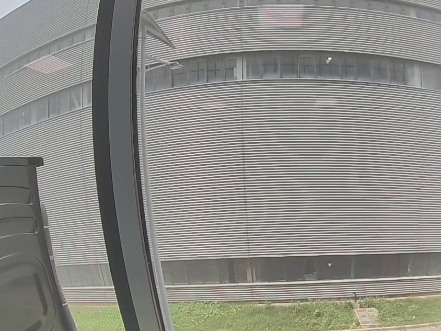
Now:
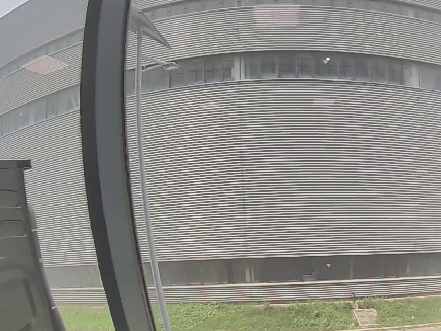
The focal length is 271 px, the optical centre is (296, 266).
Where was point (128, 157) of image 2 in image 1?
[139, 154]
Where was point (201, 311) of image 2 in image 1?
[210, 308]
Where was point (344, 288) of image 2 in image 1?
[346, 289]
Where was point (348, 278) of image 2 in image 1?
[349, 278]
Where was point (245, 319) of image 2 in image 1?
[253, 316]
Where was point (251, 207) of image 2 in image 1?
[261, 205]
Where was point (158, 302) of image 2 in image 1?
[162, 300]
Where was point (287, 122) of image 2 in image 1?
[296, 123]
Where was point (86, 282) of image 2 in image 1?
[87, 281]
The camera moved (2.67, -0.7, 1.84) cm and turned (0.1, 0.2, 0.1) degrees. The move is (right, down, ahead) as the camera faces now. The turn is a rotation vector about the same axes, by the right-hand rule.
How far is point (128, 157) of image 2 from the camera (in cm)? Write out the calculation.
In image 1: (139, 154)
Lens distortion: too large to triangulate
Estimated depth: about 81.9 cm
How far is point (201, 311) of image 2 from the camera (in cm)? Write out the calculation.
In image 1: (210, 308)
Lens distortion: small
Without the rotation = (210, 308) rotated by (-0.1, -0.2, -0.1) degrees = (209, 309)
Parallax in x = 209 - 201 = 8 px, too small to triangulate
Estimated depth: about 100.9 cm
